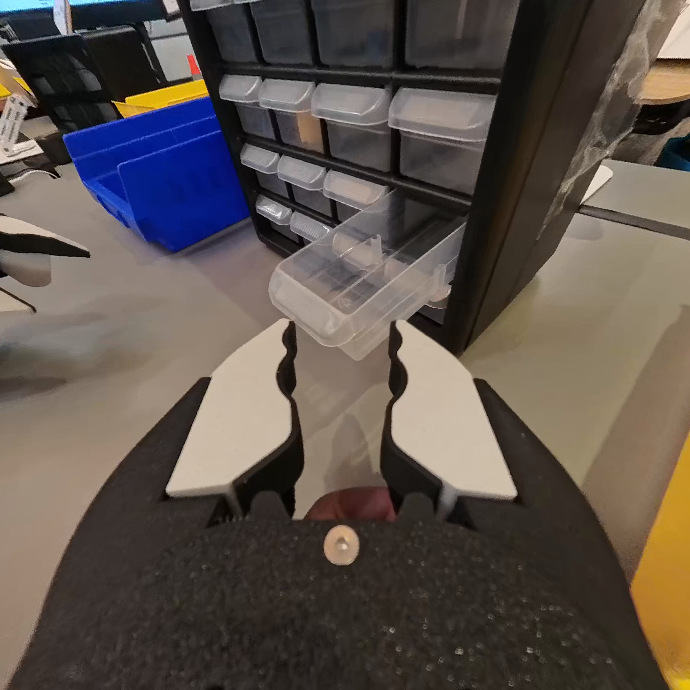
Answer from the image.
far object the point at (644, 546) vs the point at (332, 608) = point at (644, 546)
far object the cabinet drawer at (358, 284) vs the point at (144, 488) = cabinet drawer at (358, 284)
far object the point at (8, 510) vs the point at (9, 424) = point at (9, 424)
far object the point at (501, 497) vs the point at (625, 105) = point at (625, 105)
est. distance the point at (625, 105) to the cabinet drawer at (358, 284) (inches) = 5.6
